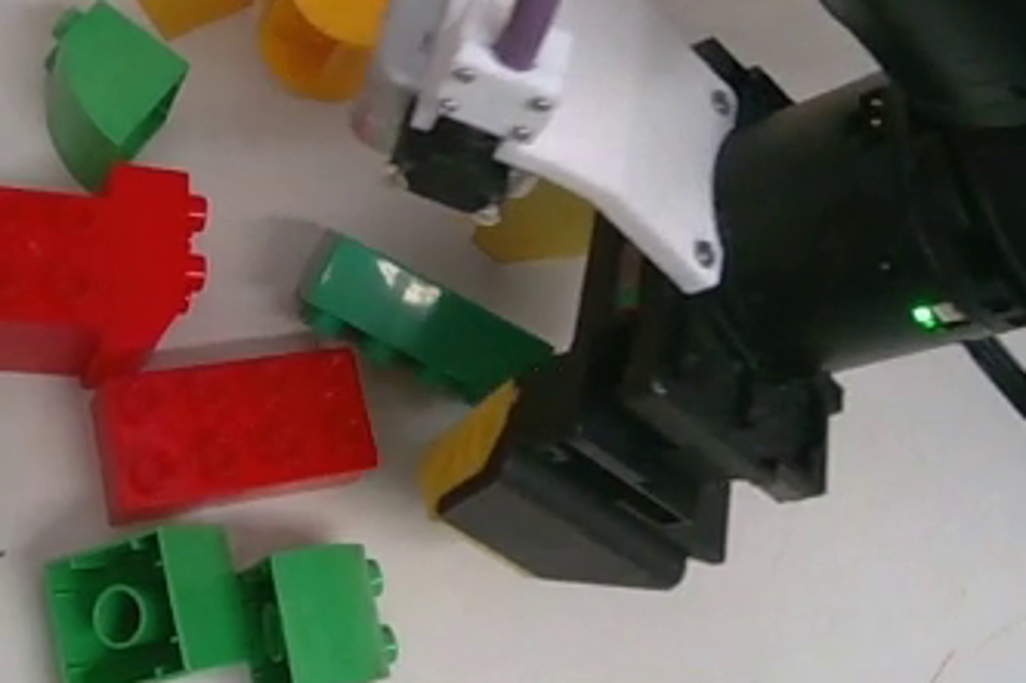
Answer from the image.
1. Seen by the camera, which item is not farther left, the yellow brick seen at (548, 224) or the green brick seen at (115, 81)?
the yellow brick
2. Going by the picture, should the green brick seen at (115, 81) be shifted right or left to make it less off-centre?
right
